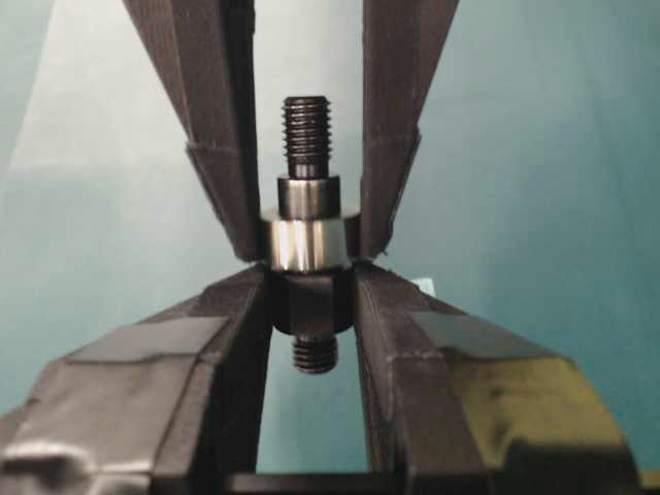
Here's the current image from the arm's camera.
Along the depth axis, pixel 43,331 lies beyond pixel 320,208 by 11 cm.
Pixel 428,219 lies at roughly 27 cm from the camera.
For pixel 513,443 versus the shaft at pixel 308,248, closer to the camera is pixel 513,443.
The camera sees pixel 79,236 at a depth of 29 cm.
